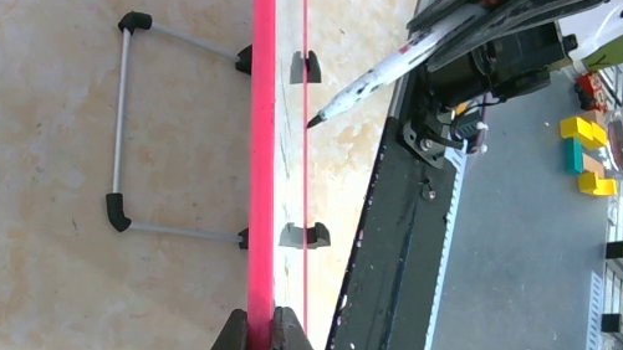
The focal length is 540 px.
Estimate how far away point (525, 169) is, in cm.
71.7
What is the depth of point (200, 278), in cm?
39.0
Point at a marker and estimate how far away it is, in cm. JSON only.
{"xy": [409, 56], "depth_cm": 20.8}
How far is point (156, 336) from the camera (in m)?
0.362
